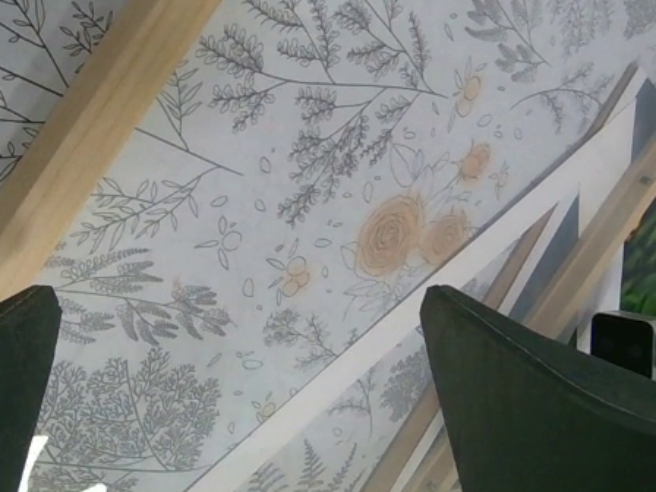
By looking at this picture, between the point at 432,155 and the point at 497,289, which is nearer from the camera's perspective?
the point at 432,155

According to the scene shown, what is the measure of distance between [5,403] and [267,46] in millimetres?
131

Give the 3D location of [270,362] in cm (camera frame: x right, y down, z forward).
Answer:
(-2.5, 4.9, 26.6)

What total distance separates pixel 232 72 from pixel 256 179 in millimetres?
40

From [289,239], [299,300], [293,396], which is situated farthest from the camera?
[293,396]

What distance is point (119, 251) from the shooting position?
0.193m

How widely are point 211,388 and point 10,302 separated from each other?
137 mm

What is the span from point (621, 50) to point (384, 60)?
0.566 feet

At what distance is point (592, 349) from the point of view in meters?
0.464

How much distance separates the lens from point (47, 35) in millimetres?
150

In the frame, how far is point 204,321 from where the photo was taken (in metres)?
0.230

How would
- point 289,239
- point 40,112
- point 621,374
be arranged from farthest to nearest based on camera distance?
point 289,239
point 40,112
point 621,374

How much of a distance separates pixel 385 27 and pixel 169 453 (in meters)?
0.184

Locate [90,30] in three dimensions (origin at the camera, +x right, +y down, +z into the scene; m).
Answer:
(-0.062, -0.057, 0.156)

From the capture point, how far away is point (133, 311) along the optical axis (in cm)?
20.7

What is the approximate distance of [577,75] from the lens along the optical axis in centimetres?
32.3

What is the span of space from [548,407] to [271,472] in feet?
0.766

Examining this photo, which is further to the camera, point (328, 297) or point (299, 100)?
point (328, 297)

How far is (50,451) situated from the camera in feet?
0.689

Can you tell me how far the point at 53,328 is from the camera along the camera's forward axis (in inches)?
5.51

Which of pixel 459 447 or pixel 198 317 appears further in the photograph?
pixel 198 317

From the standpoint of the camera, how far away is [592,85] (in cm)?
33.6

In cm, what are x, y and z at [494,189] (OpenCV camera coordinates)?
(8.0, -2.8, 31.9)
